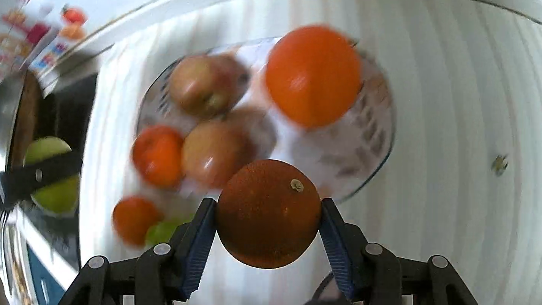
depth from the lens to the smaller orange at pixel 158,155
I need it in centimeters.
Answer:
About 20.1 cm.
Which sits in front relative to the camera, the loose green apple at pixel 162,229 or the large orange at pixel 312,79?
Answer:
The large orange.
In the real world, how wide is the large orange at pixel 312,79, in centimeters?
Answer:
About 7.2 cm.
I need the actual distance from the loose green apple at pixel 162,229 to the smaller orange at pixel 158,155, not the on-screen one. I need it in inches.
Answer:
About 2.9 in.
